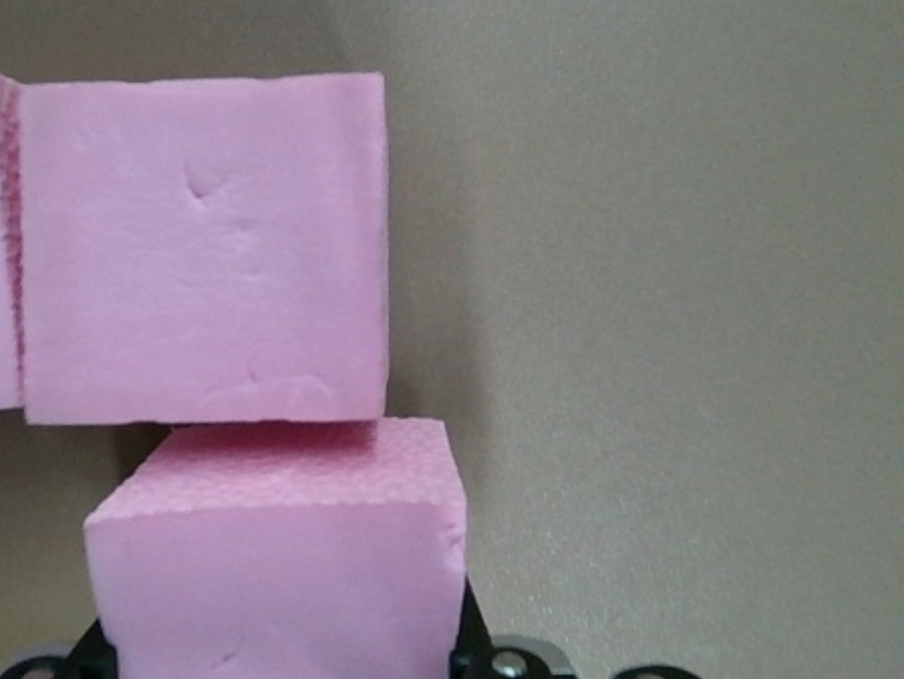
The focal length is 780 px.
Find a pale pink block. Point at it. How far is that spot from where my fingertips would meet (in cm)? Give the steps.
Where the fingertips would meet: at (299, 591), depth ≈ 16.4 cm
Pale pink block: at (276, 565), depth ≈ 11.9 cm
Forward = object depth - fingertip depth = 11.9 - 16.4 = -4.5 cm
Right of the fingertips ≈ -0.1 cm
Down from the fingertips ≈ -2.0 cm
Straight-line distance = √(forward² + right² + down²) = √((-4.5)² + (-0.1)² + (-2.0)²) = 4.9 cm
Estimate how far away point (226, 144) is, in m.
0.131
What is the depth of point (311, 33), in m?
0.189
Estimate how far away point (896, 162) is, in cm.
18.4
